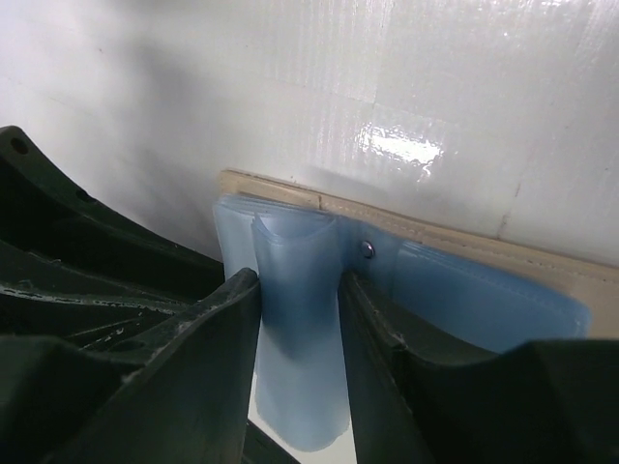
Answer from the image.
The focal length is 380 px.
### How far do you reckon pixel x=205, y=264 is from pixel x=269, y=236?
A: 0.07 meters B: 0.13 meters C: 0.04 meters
A

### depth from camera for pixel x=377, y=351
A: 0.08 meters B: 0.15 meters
A

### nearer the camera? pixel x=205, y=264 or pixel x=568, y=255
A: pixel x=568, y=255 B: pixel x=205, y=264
A

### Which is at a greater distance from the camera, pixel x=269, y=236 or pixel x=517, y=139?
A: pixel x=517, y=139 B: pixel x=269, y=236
B

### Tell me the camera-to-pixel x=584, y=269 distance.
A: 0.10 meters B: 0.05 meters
A

